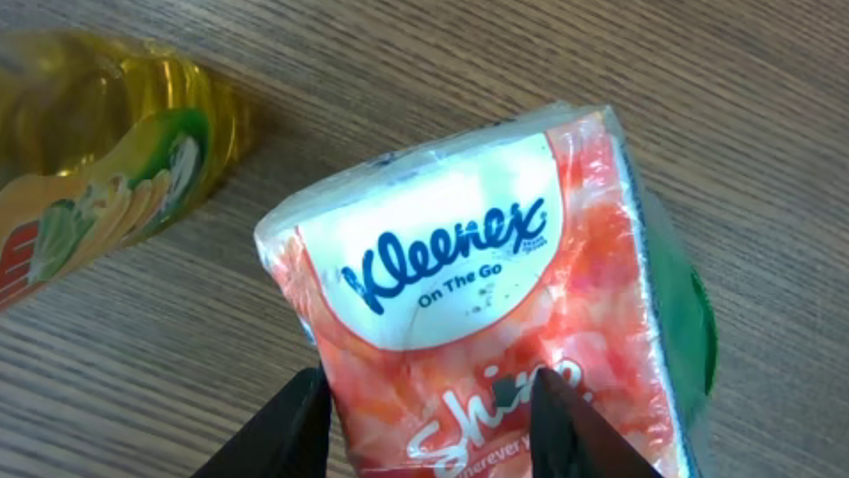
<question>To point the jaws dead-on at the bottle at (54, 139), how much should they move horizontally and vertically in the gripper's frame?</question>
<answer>left by 2.4 in, up by 1.5 in</answer>
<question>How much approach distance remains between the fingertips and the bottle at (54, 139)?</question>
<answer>about 0.6 in</answer>
